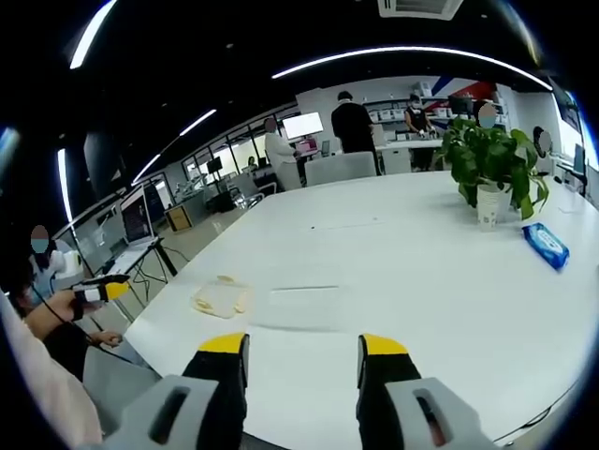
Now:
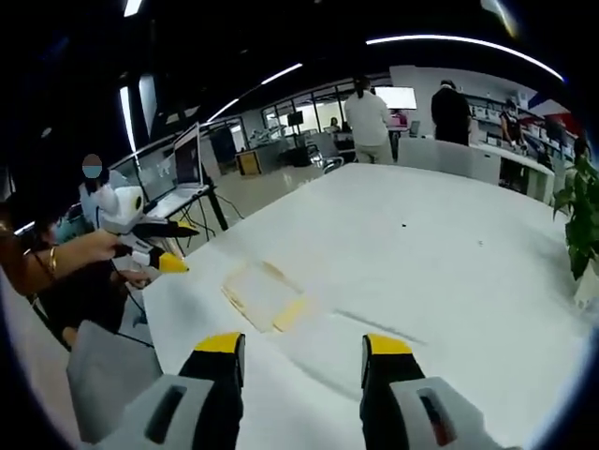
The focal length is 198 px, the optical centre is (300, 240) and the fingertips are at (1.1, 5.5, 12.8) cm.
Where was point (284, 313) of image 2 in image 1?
[242, 302]
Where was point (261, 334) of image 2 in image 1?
[229, 320]
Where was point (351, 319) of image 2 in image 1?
[288, 290]
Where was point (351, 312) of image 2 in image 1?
[287, 286]
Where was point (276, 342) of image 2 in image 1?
[241, 320]
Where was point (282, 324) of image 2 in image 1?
[242, 308]
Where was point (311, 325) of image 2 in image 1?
[262, 302]
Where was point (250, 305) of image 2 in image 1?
[216, 306]
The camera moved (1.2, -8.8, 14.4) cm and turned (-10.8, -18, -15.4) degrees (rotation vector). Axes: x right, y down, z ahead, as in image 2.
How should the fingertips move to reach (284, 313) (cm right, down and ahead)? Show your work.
In image 1: (242, 302)
Lens distortion: small
With the camera's turn undone = (242, 302) rotated by (10.8, 18, 15.4) degrees = (298, 253)
Shift in y = 253 − 313 = -60 px
Pixels from centre = 253 − 240 = 13 px
Depth = (focal length × move down − pixels from centre × move ahead) ÷ shift = (198 × (-8.8) − 13 × 14.4) ÷ (-60) = (-1742.4 − 187.2) ÷ (-60) = -1929.6 ÷ (-60) = 32.2 cm
Right of the camera ≈ -2.7 cm
Down from the camera ≈ 12.4 cm
Offset = (right, down, depth) − fingertips = (-2.7, 12.4, 32.2) − (1.1, 5.5, 12.8) = (-3.8, 6.9, 19.4) cm
Would the fingertips close on that exact spot? no
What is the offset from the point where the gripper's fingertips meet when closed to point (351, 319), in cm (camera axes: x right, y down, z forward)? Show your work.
In image 1: (288, 290)
Lens distortion: too large to triangulate
Depth by eye ≈ 28.0 cm
Right of the camera ≈ 7.8 cm
Down from the camera ≈ 12.0 cm
Offset = (right, down, depth) − fingertips = (7.8, 12.0, 28.0) − (1.1, 5.5, 12.8) = (6.7, 6.5, 15.2) cm
Would the fingertips close on that exact spot? no
